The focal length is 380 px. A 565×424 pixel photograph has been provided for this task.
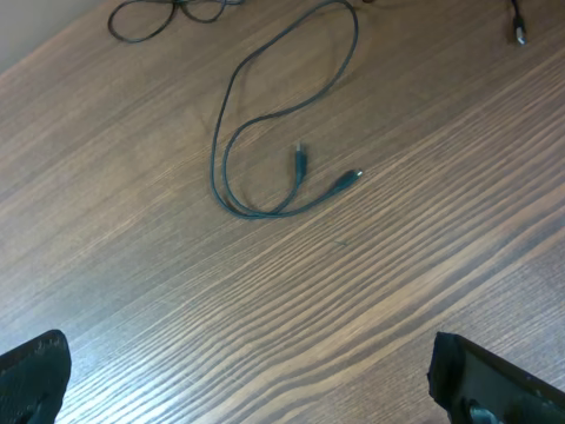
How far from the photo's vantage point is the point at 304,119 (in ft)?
1.469

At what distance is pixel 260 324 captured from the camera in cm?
38.2

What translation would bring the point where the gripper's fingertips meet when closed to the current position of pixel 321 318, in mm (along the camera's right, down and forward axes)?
(45, 69, 279)

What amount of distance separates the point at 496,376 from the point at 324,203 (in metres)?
0.337

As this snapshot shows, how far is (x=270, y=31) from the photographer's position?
1.640 feet

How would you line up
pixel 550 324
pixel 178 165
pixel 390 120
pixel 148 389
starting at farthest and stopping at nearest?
pixel 178 165 → pixel 390 120 → pixel 148 389 → pixel 550 324

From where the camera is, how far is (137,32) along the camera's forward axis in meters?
0.549

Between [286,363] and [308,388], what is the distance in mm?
30

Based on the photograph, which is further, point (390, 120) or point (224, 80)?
point (224, 80)

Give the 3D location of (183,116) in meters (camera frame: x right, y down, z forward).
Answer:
(-0.129, -0.124, 0.483)

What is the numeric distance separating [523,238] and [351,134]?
0.193 meters

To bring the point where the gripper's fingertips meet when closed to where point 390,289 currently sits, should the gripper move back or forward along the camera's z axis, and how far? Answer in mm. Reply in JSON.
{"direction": "forward", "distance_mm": 277}

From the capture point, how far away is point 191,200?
0.441 metres

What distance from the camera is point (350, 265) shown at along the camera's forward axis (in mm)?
385

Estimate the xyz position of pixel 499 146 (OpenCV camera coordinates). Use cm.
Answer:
(21.6, -6.5, 39.5)

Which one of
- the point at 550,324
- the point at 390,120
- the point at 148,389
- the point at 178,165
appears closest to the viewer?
the point at 550,324

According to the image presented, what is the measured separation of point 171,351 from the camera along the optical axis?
0.389 m

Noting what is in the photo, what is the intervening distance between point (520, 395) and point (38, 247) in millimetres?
527

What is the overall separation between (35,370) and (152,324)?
0.350m

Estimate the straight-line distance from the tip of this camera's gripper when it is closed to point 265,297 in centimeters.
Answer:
30.0

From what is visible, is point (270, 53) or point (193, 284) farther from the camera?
point (270, 53)

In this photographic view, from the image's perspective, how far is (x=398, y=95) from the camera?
434mm

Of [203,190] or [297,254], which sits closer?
[297,254]

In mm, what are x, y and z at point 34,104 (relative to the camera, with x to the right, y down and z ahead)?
(-373, -162, 545)

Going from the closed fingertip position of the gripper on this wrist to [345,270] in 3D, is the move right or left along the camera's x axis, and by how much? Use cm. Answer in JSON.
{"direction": "right", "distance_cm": 6.9}

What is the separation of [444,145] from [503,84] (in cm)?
9.3

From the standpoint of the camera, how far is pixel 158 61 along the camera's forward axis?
52.2 cm
